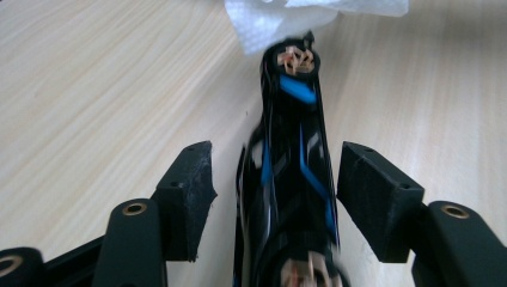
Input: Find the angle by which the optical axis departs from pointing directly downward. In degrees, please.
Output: 33
